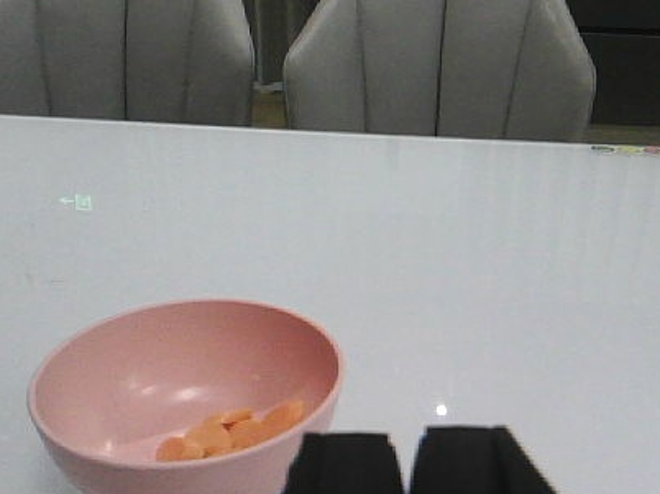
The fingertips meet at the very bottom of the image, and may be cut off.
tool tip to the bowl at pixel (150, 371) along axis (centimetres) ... 24
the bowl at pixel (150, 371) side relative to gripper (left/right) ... left
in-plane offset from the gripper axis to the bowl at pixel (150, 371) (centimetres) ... 12 to the left / 11 down
